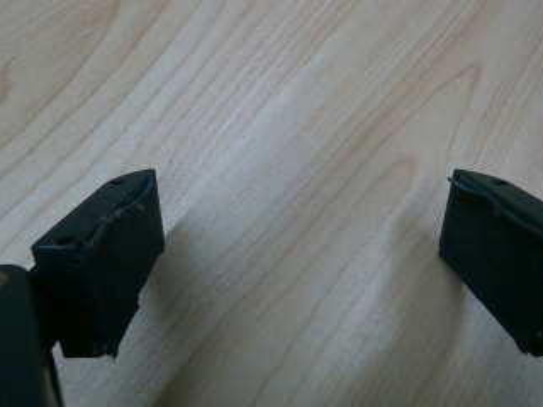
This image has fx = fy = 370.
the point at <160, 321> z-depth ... 0.094 m
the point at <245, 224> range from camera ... 0.105 m
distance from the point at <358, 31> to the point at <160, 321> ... 0.120 m
